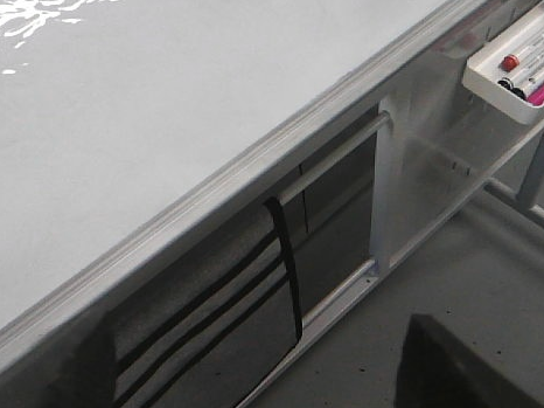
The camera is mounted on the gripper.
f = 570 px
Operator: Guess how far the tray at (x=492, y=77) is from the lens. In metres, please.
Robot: 0.567
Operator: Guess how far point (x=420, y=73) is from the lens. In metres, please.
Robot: 0.511
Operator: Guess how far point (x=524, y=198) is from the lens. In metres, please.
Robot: 1.182
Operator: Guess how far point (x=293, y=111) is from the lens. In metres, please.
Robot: 0.366
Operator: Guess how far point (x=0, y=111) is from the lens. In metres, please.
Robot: 0.278
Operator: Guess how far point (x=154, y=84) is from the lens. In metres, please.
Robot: 0.316
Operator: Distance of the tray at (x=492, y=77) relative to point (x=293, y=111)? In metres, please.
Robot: 0.291
